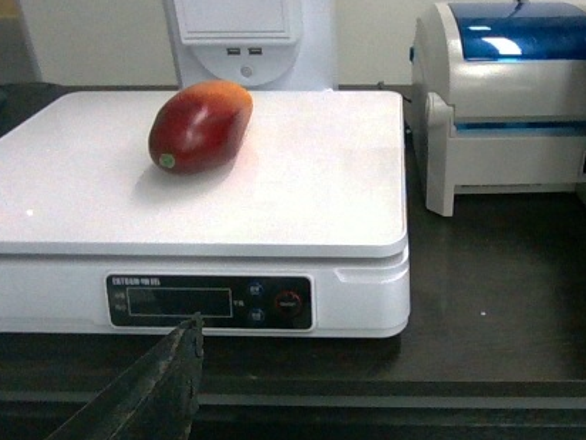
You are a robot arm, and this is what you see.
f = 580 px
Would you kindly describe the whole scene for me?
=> A red and orange fruit that looks like a mango rests on the white platform of a digital scale. To the right is a white machine with a shiny blue cover, which looks like a printer. Everything stands on a dark surface in front of a pale wall.
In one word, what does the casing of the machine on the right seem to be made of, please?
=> Plastic
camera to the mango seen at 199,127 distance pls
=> I'd estimate 40.4 centimetres.
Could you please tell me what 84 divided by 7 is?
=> It is 12.
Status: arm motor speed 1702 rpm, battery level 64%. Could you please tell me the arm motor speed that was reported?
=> It is 1702 rpm.
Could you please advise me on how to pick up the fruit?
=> Please grip it gently around its sides and lift it slowly, so that it doesn't bruise or roll away.
